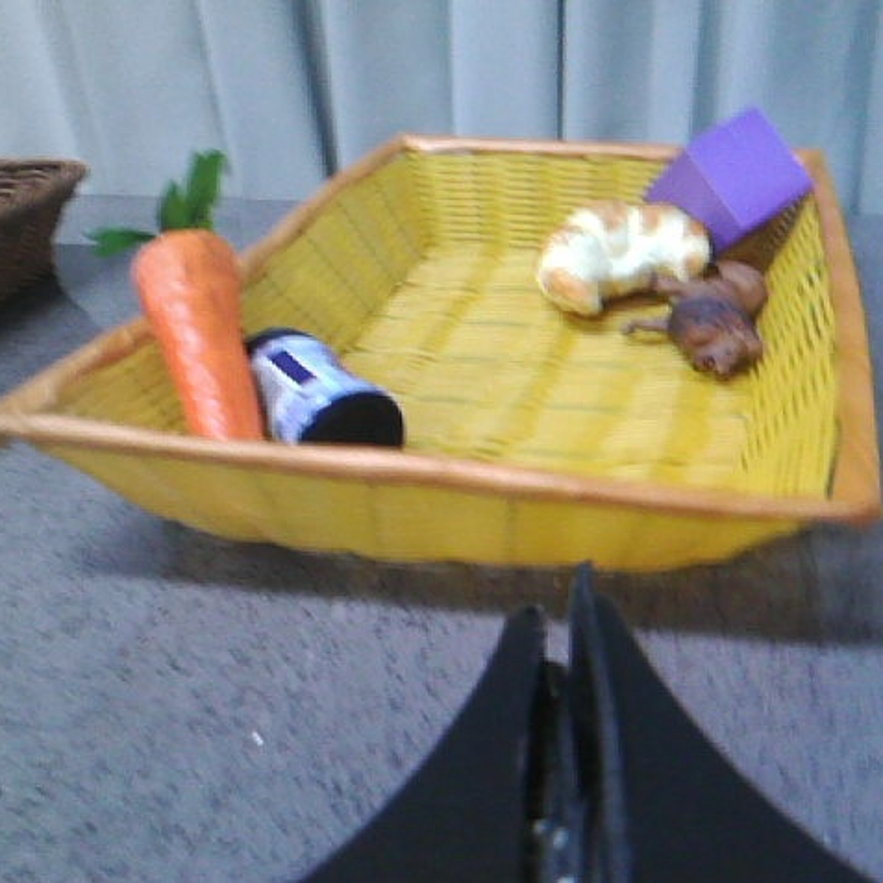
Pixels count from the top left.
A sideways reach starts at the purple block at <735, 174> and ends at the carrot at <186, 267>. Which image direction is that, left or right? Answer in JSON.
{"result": "left"}
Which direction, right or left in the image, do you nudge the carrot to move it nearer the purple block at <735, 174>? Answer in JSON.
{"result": "right"}
